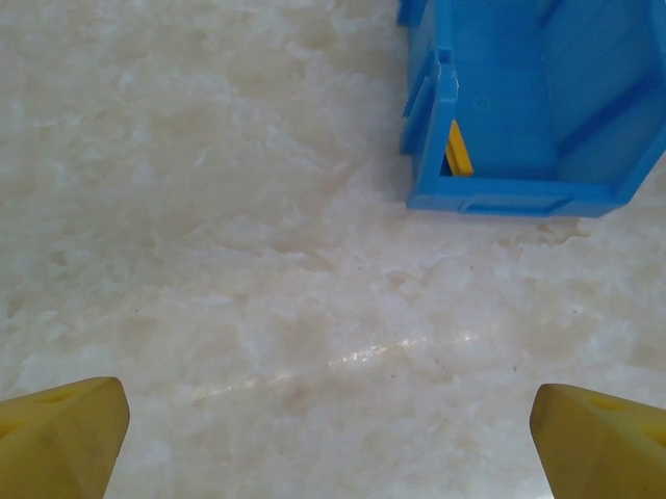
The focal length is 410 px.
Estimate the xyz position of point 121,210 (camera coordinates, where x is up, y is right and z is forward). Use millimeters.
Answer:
(35, -166, 331)

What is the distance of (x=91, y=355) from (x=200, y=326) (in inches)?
3.23

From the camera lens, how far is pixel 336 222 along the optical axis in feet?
1.098

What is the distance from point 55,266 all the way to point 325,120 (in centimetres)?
25.0

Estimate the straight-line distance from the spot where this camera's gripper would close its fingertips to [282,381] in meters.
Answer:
0.219

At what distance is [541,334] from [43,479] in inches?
13.04

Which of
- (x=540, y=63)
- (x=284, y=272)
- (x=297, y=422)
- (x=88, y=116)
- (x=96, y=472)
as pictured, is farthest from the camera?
(x=540, y=63)

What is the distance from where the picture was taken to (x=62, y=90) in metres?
0.356

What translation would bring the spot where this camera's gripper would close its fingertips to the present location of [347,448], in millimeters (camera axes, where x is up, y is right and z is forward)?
(-106, 14, 198)

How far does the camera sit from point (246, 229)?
1.085 ft

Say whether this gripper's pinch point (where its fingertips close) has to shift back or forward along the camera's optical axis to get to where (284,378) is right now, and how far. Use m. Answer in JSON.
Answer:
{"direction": "forward", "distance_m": 0.209}

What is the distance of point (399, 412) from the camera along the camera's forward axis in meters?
0.299

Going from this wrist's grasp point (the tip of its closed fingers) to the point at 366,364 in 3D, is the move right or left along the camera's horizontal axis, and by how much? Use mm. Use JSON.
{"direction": "right", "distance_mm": 30}

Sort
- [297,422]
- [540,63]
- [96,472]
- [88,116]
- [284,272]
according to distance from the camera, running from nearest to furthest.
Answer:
[96,472] < [297,422] < [284,272] < [88,116] < [540,63]

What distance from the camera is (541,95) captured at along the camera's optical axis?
371mm

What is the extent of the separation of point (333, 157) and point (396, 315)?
0.467 ft

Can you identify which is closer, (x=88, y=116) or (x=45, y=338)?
(x=45, y=338)

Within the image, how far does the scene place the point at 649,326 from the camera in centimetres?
32.2

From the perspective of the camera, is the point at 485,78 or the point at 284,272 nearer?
the point at 284,272

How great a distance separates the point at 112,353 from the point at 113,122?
196 millimetres

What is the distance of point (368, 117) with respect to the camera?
36.1cm

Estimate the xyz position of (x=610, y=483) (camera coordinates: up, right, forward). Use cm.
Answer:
(-4.1, 5.0, 7.1)

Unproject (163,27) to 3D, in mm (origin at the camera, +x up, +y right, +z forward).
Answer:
(210, -151, 377)

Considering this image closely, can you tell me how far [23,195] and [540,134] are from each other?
443 mm

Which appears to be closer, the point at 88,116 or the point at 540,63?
the point at 88,116

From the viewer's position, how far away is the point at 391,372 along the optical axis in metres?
0.306

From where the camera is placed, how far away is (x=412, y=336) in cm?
31.4
